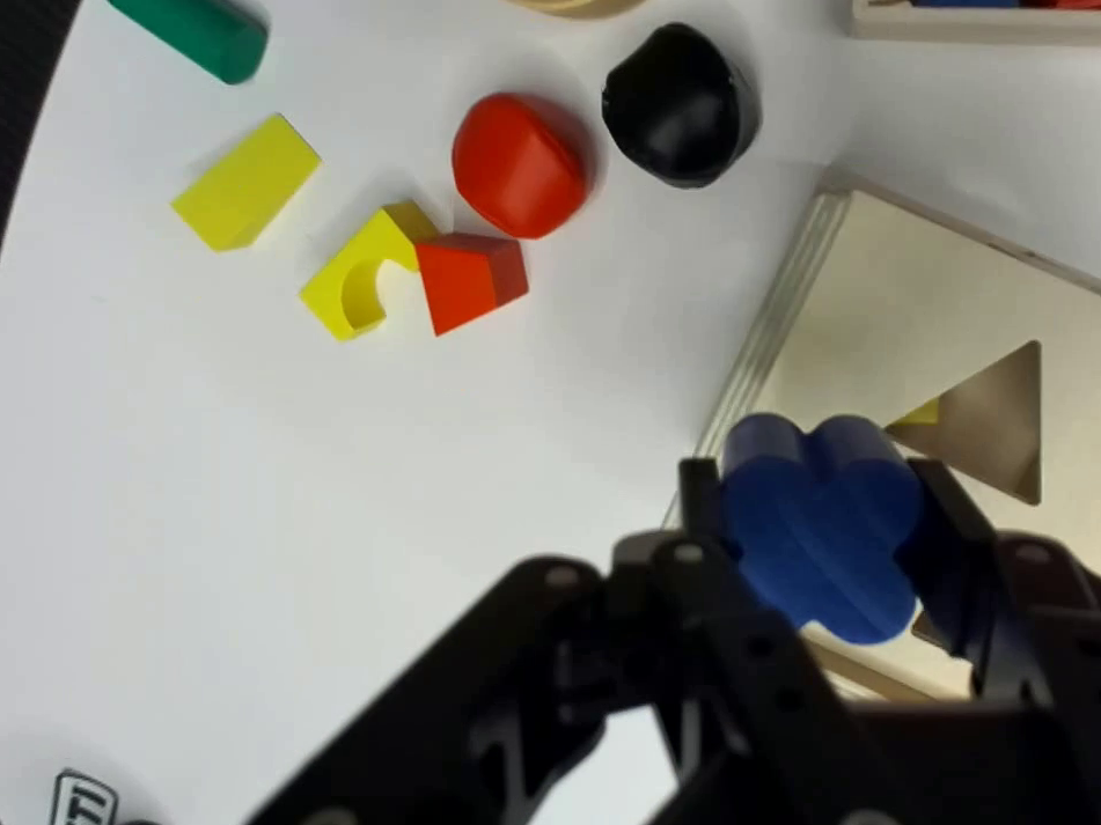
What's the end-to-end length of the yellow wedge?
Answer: ~6.6 centimetres
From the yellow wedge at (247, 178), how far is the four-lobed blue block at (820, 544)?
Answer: ~34.6 centimetres
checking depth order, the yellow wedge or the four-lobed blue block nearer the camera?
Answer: the four-lobed blue block
